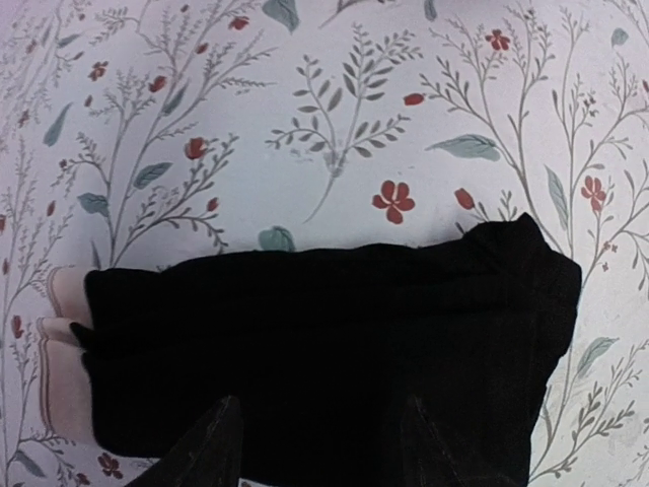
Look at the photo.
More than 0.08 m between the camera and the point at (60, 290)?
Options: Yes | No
Yes
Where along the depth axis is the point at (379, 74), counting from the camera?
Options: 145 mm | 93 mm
145 mm
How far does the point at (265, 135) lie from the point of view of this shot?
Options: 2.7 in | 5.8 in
5.8 in
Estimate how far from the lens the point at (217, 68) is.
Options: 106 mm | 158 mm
158 mm
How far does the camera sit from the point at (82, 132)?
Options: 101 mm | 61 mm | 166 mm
166 mm
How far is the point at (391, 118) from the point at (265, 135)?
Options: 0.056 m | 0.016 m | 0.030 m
0.056 m
